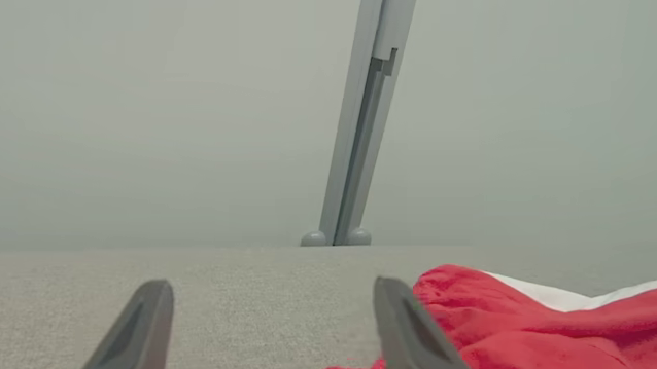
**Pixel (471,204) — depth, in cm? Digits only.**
83

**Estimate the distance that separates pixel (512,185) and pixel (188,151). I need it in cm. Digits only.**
51

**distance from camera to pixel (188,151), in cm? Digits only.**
64

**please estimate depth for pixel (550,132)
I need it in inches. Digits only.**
32

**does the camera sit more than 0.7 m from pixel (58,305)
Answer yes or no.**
no

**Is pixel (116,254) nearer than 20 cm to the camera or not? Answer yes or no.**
no

